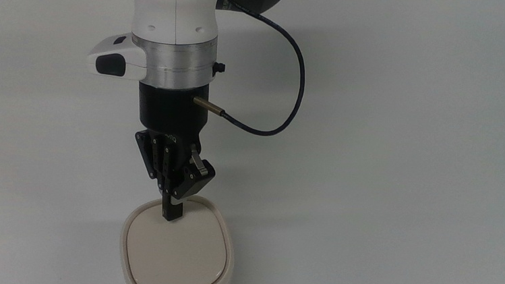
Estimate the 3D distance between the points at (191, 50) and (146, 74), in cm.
5.3
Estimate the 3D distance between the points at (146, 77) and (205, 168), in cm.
11.7
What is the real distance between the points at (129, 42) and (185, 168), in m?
0.153
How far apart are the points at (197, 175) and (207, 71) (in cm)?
11.1
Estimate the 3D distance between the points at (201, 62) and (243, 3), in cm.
10.8
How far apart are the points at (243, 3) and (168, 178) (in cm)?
21.2
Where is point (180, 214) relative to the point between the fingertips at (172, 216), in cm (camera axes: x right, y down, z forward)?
1.1, -0.3, -1.0
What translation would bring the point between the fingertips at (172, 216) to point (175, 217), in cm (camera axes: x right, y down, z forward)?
0.6, -0.1, -1.5
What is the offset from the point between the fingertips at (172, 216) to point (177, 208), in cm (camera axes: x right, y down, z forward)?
0.9, -1.2, -2.0
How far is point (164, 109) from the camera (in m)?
0.621
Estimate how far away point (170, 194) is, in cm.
69.1
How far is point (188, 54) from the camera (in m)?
0.588
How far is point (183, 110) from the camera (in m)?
0.622
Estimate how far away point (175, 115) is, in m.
0.623
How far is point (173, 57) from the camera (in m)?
0.586
